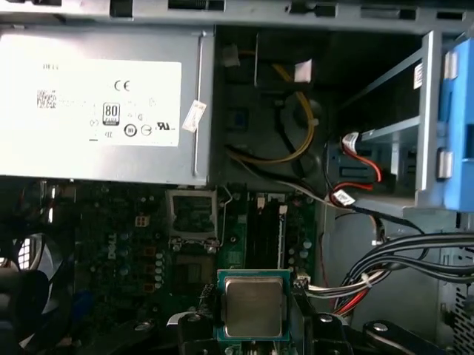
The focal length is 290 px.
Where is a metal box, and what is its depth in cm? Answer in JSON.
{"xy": [98, 99], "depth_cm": 15.0}
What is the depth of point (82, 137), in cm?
15.1
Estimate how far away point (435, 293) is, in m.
0.314
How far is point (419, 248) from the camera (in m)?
0.215
